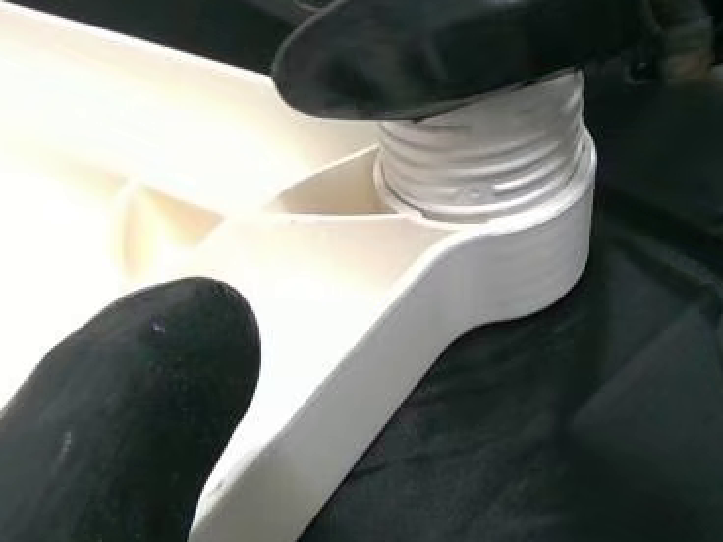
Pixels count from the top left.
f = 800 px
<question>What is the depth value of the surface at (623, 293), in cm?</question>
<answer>About 17.1 centimetres.</answer>
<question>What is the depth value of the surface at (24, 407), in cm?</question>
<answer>About 6.9 centimetres.</answer>
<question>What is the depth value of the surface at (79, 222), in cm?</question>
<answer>About 22.1 centimetres.</answer>
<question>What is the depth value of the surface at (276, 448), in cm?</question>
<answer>About 13.0 centimetres.</answer>
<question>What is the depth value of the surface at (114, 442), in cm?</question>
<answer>About 6.8 centimetres.</answer>
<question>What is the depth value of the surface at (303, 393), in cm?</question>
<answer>About 13.3 centimetres.</answer>
